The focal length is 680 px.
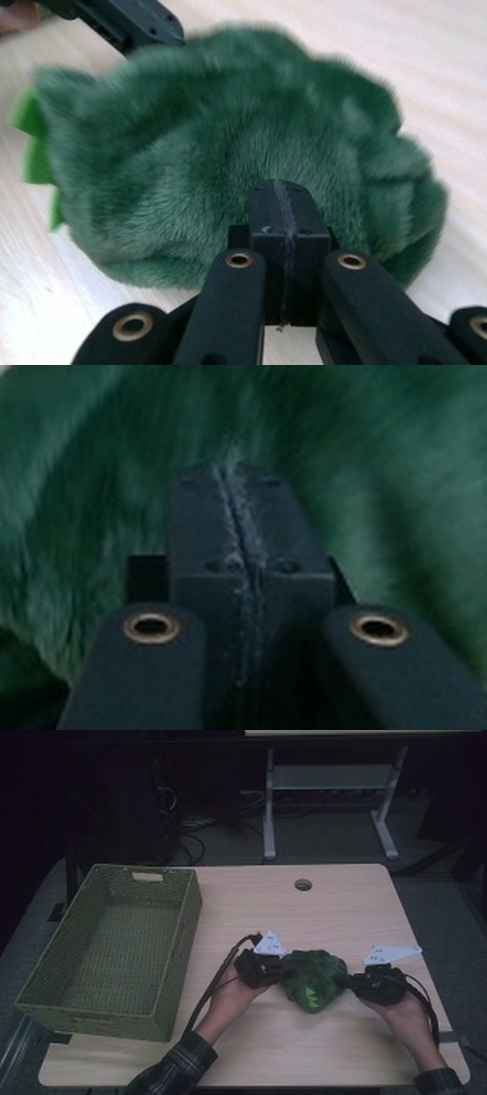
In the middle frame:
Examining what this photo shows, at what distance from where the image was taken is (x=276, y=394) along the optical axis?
12.0cm

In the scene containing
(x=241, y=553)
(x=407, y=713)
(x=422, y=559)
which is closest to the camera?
(x=407, y=713)

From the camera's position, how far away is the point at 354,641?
73 millimetres

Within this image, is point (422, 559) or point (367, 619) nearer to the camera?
point (367, 619)

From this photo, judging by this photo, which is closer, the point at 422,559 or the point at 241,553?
the point at 241,553

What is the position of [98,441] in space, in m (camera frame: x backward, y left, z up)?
(-0.124, 0.027, 0.020)

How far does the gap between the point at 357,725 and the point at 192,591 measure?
23 millimetres

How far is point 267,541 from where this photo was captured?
0.280ft

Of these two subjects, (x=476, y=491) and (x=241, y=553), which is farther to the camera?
(x=476, y=491)

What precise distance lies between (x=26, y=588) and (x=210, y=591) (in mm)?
39

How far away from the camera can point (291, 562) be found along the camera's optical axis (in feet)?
0.27

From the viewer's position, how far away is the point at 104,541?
0.11 metres

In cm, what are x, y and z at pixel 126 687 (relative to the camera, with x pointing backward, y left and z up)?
(-6.3, 1.1, -1.3)

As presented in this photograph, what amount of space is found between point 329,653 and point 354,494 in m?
0.05

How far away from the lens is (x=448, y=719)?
6.3cm

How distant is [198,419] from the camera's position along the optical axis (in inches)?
4.68

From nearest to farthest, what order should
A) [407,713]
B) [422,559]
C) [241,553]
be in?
[407,713] → [241,553] → [422,559]

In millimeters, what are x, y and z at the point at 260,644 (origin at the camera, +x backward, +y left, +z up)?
(-80, -2, -11)

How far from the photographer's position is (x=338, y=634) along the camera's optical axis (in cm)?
7.4

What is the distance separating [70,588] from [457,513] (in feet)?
0.22

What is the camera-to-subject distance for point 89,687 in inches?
2.47

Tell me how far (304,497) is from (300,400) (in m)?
0.02
